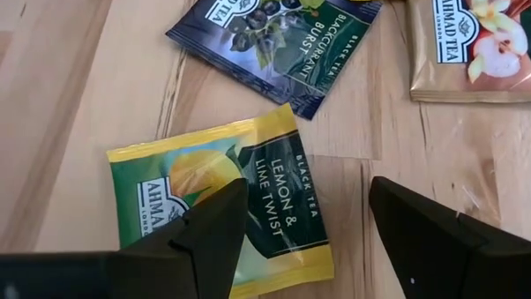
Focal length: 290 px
how far is the hand from the yellow-green sachet near x=264, y=184 at the finger tips
Tell me briefly.
=> About 0.02 m.
